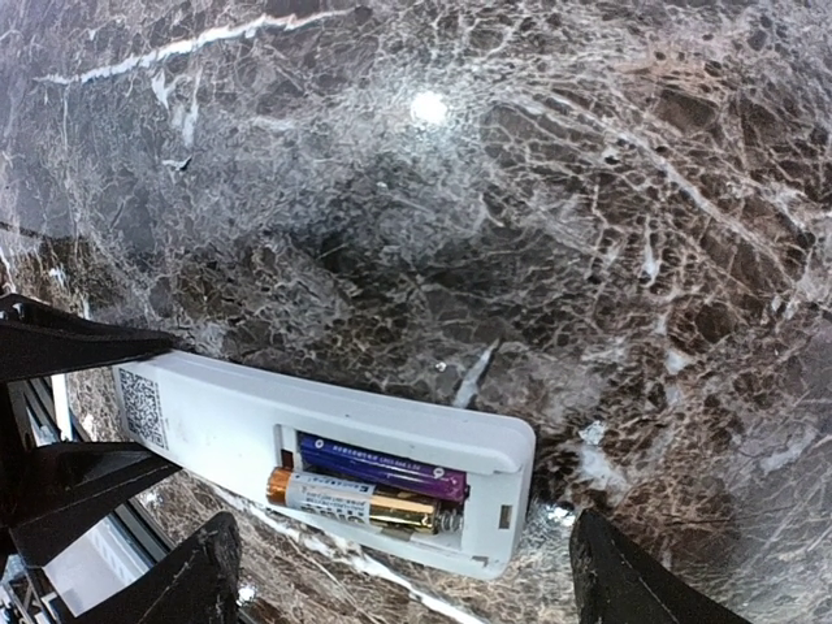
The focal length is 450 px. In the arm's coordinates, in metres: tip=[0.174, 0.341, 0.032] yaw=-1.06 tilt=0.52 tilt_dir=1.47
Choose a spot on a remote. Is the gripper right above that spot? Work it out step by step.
Remote: pixel (325, 436)
Going straight down, the gripper lands at: (407, 537)
Error right in the picture ≈ -0.022 m
Error up in the picture ≈ 0.022 m
Picture right, in the arm's axes = (cos(yaw), sin(yaw)) = (cos(-1.06), sin(-1.06)) = (0.489, -0.872)
Picture up, in the arm's axes = (-sin(yaw), cos(yaw)) = (0.872, 0.489)
Move = error right × picture right + error up × picture up = -0.022 × (0.489, -0.872) + 0.022 × (0.872, 0.489) = (0.008, 0.030) m
New position = tip + move = (0.174, 0.341) + (0.008, 0.030) = (0.182, 0.371) m
Distance to move = √(0.008² + 0.030²) = 0.031 m
Lined up (within 0.02 m)? 0.031 ≥ 0.02, so no
